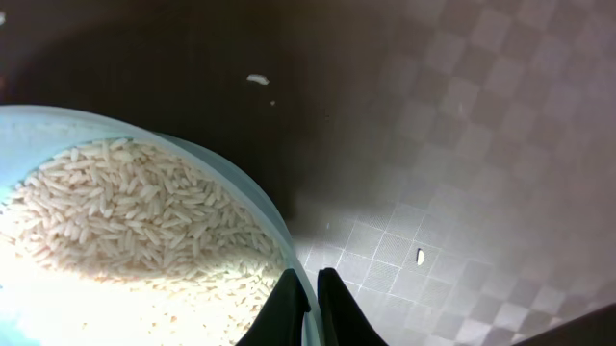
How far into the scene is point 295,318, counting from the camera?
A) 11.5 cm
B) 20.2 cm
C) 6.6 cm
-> C)
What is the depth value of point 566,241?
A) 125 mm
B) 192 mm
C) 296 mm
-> A)
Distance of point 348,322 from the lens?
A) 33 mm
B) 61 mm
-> B)
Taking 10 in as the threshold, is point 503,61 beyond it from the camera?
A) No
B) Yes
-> A)
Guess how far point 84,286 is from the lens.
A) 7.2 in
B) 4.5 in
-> B)
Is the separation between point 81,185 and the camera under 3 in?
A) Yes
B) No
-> B)
